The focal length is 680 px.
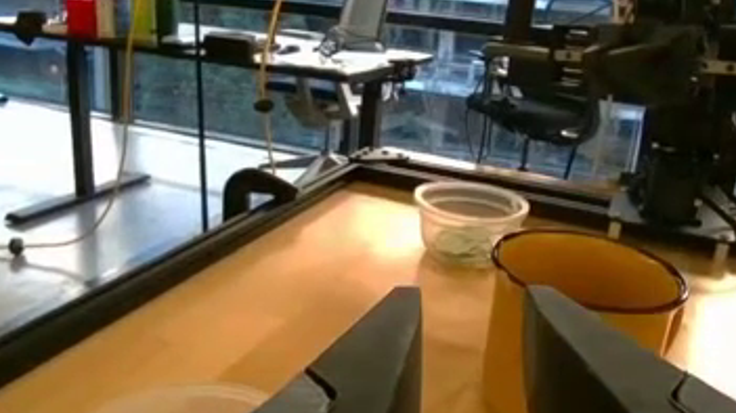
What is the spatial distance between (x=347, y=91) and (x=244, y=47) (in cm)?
47.6

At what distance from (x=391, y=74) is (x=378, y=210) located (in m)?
1.729

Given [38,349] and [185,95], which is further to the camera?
[185,95]

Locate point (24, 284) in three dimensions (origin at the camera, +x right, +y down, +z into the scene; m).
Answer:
(-1.149, 0.259, 2.305)

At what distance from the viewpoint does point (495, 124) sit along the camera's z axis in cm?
294.1

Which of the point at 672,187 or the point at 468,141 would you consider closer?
the point at 672,187

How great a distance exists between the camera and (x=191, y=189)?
3.268 m

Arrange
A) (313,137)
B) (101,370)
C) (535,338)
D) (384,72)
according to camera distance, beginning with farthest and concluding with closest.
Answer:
(313,137) → (384,72) → (101,370) → (535,338)

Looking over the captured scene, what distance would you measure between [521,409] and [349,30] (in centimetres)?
250.6

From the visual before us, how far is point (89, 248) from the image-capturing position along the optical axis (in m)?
2.590

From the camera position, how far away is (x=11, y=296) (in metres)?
2.209

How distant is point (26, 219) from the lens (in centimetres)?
275.0

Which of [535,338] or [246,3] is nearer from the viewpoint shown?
[535,338]

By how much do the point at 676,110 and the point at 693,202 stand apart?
10.7 centimetres

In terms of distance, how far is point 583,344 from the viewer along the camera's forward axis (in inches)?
3.18

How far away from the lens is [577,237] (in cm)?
44.0

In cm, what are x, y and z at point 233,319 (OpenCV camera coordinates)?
(-9.6, 8.1, 49.4)

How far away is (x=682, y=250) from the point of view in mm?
696

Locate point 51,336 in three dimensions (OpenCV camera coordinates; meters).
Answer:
(-0.198, 0.081, 0.433)

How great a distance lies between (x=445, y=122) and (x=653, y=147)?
106.44 inches

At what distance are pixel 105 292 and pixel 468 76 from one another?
295.0 cm

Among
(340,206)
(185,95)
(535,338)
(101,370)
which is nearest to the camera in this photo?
(535,338)

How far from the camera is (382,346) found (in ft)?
0.264
